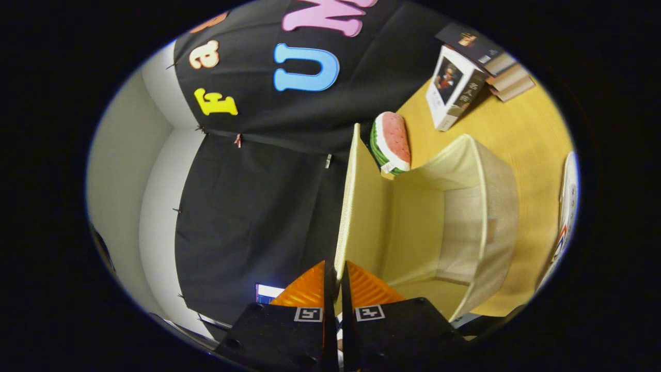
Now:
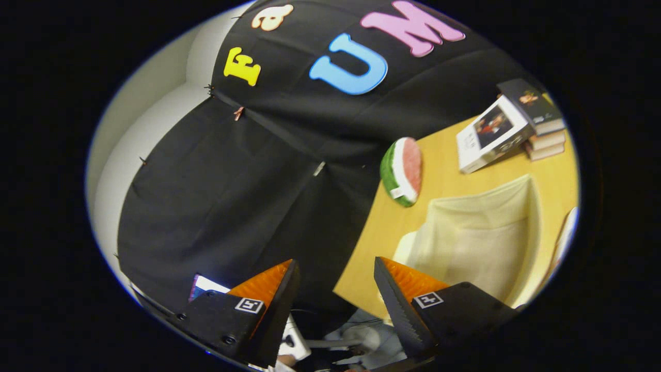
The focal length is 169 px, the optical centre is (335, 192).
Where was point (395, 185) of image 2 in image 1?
[385, 160]
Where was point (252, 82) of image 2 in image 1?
[234, 112]
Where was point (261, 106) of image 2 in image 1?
[254, 128]
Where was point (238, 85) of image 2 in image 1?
[223, 118]
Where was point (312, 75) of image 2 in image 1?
[279, 88]
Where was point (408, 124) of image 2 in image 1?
[383, 98]
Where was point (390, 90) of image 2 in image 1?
[351, 75]
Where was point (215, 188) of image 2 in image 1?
[247, 207]
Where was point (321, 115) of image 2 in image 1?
[307, 117]
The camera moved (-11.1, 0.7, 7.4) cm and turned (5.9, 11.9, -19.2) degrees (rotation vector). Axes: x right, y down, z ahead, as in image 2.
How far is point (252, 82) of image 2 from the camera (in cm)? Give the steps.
Match in image 1: (234, 112)
Lens distortion: too large to triangulate
Estimated depth ≈ 67.3 cm
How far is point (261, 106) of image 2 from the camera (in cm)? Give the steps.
Match in image 1: (254, 128)
Lens distortion: too large to triangulate
Estimated depth ≈ 80.9 cm
